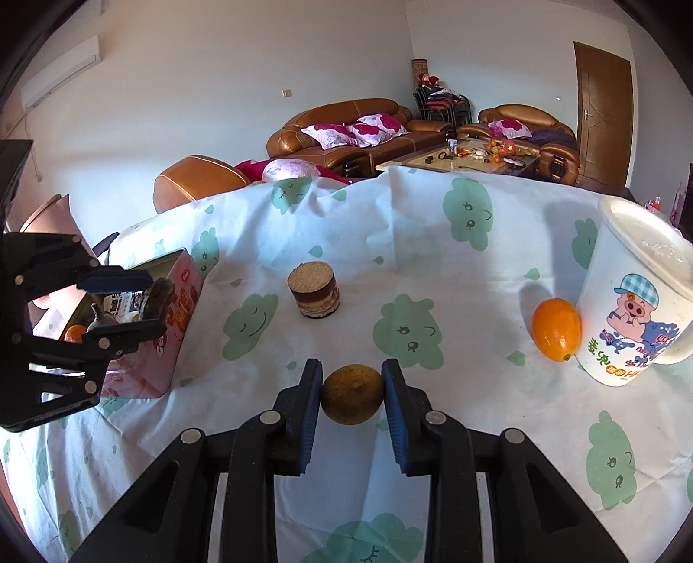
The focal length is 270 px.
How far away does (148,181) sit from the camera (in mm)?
1636

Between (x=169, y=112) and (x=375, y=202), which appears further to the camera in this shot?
(x=169, y=112)

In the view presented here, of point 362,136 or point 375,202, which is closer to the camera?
point 375,202

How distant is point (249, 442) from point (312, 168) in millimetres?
1448

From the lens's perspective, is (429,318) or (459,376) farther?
(429,318)

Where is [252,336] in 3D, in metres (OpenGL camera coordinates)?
(-0.075, -0.030, -0.195)

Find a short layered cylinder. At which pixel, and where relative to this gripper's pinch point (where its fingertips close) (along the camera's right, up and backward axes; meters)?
[314, 290], offset (-0.025, 0.042, -0.053)

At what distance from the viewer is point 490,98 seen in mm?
2630

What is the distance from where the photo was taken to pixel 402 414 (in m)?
0.080

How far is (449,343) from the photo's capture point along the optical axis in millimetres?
162

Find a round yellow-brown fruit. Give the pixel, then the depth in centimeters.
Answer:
(352, 394), 10.2 centimeters

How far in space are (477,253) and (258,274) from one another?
0.202m

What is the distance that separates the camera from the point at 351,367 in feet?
0.364

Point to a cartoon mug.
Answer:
[628,312]

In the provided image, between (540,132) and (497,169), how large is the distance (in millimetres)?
1986

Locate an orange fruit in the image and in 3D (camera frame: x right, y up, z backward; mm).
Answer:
[555, 329], at (126, -19, -125)

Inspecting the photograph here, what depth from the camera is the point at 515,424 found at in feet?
0.372

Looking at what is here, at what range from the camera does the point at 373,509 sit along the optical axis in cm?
9.8

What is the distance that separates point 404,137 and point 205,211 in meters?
2.753

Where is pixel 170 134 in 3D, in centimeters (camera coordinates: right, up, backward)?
(-153.8, 140.8, -157.7)

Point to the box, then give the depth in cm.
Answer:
(182, 321), 20.8 cm

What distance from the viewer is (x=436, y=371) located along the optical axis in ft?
0.490
